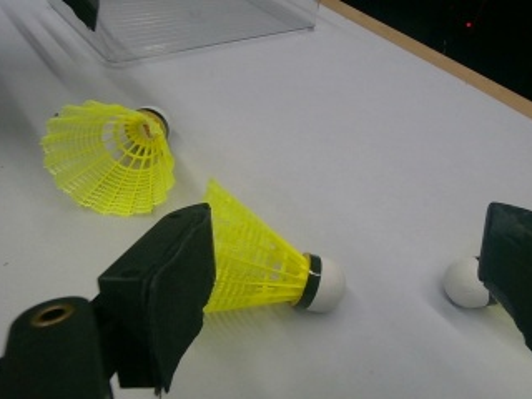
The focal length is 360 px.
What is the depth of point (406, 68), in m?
0.42
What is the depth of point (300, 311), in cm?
18.1
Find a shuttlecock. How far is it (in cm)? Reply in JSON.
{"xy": [108, 160], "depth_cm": 20.7}
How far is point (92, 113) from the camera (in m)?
0.19
